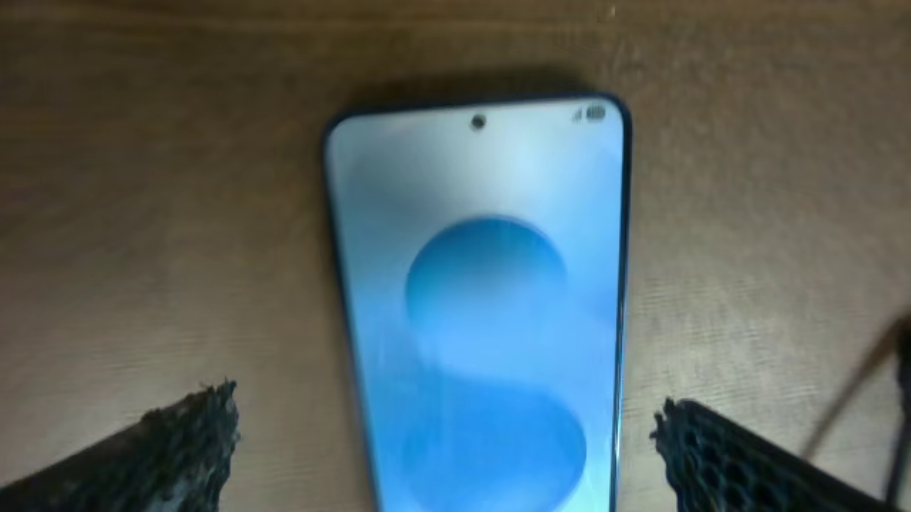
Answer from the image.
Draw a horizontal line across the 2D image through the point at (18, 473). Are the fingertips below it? No.
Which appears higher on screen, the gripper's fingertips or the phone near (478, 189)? In the shot, the phone near (478, 189) appears higher than the gripper's fingertips.
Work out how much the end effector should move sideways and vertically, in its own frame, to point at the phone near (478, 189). Aligning the claw with the phone near (478, 189) in the gripper frame takes 0.006 metres right and 0.037 metres up.
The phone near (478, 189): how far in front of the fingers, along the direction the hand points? Counting only the direction the gripper points, the phone near (478, 189) is ahead of the jaw tips by 0.038 metres.
